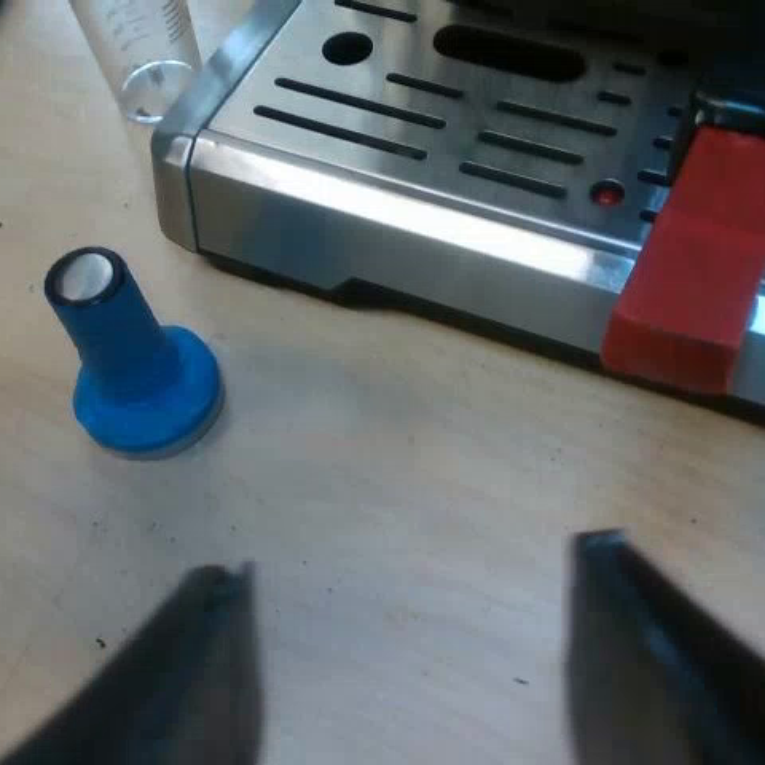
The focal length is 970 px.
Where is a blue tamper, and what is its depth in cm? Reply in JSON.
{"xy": [134, 357], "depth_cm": 31.2}
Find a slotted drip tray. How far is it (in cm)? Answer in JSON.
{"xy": [399, 150], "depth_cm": 33.2}
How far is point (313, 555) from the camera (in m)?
0.31
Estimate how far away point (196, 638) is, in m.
0.10
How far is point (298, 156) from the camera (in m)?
0.33
